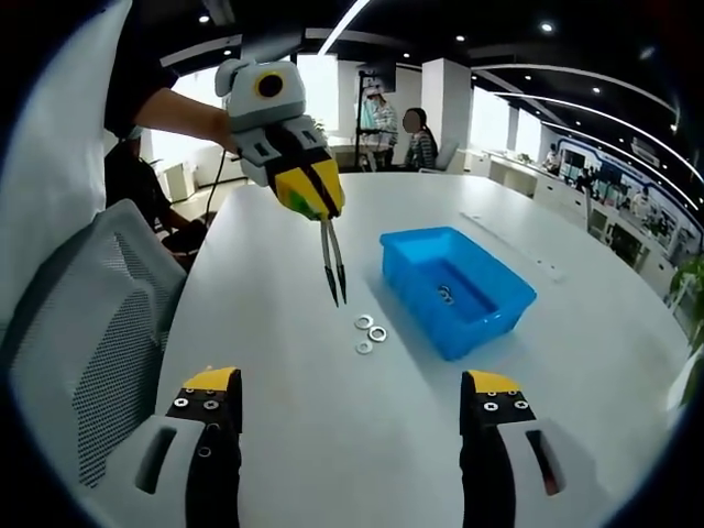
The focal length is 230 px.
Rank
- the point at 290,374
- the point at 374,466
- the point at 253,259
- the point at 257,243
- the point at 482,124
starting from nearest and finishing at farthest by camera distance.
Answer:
the point at 374,466
the point at 290,374
the point at 253,259
the point at 257,243
the point at 482,124

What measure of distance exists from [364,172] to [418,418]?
2.49 m

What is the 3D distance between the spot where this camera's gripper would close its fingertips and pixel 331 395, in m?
0.06

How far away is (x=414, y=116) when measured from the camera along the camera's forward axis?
1885mm

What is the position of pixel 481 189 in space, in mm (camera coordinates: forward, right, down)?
(775, 499, -310)

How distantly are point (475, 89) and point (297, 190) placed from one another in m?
5.77

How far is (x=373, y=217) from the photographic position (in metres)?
0.47

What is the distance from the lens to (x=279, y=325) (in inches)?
8.98

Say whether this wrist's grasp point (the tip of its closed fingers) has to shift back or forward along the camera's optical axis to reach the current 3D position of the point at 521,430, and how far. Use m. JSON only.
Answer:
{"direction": "back", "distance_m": 0.061}

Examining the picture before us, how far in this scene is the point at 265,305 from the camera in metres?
0.25

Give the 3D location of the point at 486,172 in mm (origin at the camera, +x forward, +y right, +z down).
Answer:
(2576, 1800, -1310)

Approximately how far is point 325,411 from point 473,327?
5.22 inches

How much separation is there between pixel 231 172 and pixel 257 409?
451.7 cm

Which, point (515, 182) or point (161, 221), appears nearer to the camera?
point (161, 221)

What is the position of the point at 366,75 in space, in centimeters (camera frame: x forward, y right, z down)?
(150.1, 11.6, -168.3)

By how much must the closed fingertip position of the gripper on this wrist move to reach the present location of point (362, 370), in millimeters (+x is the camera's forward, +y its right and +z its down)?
(62, 4, 26)

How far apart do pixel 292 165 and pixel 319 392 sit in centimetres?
18.0

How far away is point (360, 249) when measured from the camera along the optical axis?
35.9 cm

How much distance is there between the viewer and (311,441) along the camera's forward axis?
0.434ft

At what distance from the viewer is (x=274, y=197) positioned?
581 millimetres

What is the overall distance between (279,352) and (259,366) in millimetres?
25

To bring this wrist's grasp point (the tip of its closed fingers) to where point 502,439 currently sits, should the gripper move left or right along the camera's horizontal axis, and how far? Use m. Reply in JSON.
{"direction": "right", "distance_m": 0.060}

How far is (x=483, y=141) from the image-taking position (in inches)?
160.12

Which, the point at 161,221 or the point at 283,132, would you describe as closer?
the point at 283,132

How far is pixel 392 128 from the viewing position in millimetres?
2016

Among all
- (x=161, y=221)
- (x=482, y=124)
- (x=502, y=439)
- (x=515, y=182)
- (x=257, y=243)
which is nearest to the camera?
(x=502, y=439)

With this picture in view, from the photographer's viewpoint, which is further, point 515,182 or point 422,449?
point 515,182
